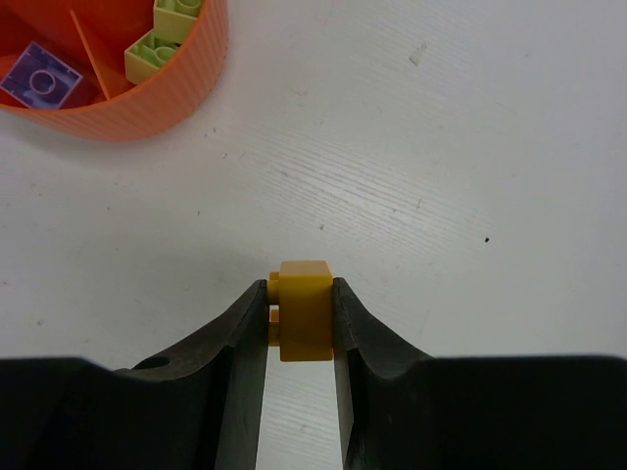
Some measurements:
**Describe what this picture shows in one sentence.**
A black two-fingered gripper holds a small yellow-orange toy brick above a scuffed white surface, with part of an orange container of toy bricks at the upper left.

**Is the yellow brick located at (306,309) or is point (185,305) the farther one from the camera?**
point (185,305)

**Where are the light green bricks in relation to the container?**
The light green bricks are inside the container.

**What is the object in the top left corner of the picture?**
An orange container

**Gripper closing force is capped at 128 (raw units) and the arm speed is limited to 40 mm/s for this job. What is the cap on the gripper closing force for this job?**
128 raw units

